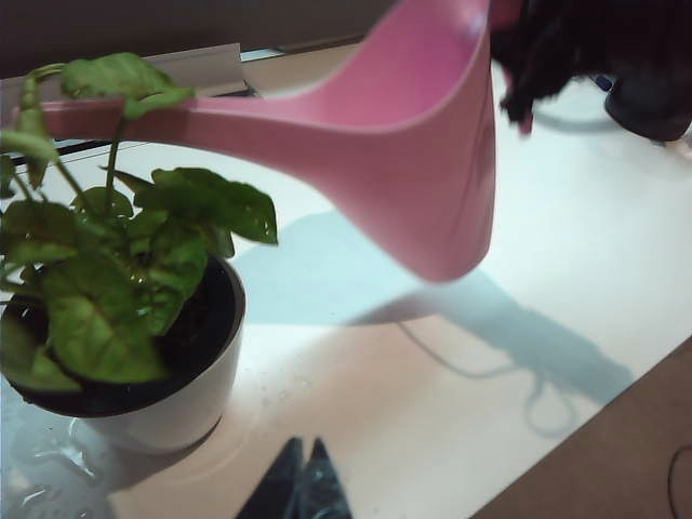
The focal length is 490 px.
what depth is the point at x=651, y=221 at ~65.5 cm.
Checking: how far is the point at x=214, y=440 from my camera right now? ~38.7 cm.
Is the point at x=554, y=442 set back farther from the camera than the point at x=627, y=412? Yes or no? No.
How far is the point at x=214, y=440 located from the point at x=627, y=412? ~131.2 cm.
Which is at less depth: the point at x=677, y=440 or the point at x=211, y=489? The point at x=211, y=489.
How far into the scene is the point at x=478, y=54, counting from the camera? ~31.9 cm.
